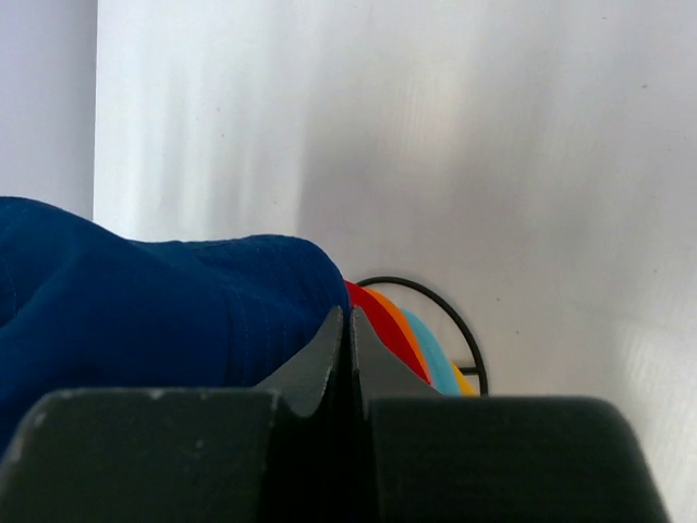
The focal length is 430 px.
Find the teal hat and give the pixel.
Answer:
[433,359]

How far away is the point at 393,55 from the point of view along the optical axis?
31.1 cm

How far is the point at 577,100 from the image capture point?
23.6cm

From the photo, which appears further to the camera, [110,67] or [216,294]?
[110,67]

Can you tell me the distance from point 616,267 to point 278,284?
0.601 feet

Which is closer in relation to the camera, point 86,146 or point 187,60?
point 187,60

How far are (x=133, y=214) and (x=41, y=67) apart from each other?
0.851 ft

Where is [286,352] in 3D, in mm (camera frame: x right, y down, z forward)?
(-20, 31, 143)

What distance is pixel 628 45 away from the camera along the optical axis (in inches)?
8.71

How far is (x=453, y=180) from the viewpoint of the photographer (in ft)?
0.930

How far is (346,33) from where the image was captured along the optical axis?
337 millimetres

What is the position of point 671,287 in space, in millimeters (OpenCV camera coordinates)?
(164, 14, 210)

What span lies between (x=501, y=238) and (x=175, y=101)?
1.375ft

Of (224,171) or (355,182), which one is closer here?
(355,182)

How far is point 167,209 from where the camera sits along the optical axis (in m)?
0.528

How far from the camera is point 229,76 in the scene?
0.435m

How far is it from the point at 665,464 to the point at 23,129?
800 mm

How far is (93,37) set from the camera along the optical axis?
65.0 centimetres
